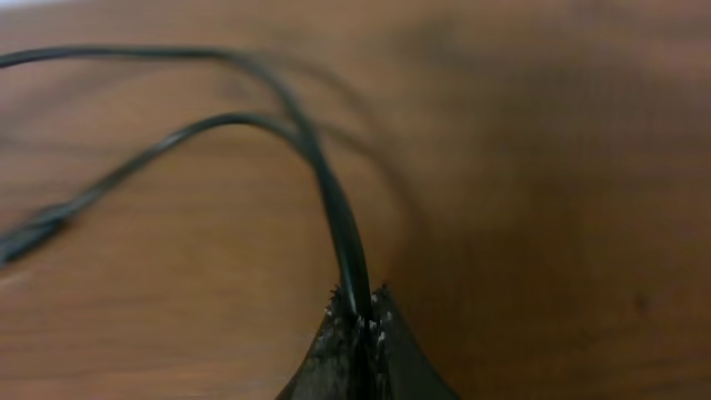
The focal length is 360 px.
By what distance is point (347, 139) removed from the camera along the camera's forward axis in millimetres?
157

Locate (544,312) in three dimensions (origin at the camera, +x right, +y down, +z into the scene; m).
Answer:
(0.064, 0.038, 0.120)

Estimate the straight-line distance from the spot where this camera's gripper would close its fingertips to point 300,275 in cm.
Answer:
4.6

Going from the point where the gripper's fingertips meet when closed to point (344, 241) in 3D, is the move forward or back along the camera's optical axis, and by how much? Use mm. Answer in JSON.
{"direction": "forward", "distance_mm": 44}

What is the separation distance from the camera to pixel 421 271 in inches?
5.15

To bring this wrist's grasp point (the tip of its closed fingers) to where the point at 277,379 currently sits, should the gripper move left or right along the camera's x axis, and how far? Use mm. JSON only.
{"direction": "left", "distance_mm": 25}

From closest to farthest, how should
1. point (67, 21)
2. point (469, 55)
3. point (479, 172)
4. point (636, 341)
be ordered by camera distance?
point (636, 341)
point (479, 172)
point (469, 55)
point (67, 21)

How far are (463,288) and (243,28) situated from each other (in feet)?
0.567

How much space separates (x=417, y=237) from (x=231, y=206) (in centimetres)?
7.8

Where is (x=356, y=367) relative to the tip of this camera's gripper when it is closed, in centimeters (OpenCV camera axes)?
(0.1, -0.4, -2.9)

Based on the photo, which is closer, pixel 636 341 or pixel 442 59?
pixel 636 341

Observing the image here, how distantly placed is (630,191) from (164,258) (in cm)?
18.2

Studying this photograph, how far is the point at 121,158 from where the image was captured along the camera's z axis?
6.76 inches

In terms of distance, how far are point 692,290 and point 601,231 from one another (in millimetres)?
30

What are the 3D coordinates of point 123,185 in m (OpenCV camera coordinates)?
(-0.105, -0.006, 0.165)

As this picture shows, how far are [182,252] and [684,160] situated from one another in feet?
0.645

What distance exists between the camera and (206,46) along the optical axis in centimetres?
19.4

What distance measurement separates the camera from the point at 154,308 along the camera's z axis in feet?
0.456

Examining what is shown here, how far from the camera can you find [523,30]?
0.550 ft

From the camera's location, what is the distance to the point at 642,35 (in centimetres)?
15.7

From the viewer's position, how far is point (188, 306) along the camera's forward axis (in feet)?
0.450

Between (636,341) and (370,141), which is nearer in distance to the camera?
(636,341)

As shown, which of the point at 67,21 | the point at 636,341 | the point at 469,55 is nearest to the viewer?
the point at 636,341

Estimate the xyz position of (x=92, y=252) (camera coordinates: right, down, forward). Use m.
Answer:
(-0.111, 0.023, 0.153)

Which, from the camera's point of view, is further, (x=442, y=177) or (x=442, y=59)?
(x=442, y=59)

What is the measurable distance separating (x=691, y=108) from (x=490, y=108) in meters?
0.075

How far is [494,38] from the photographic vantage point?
0.552 feet
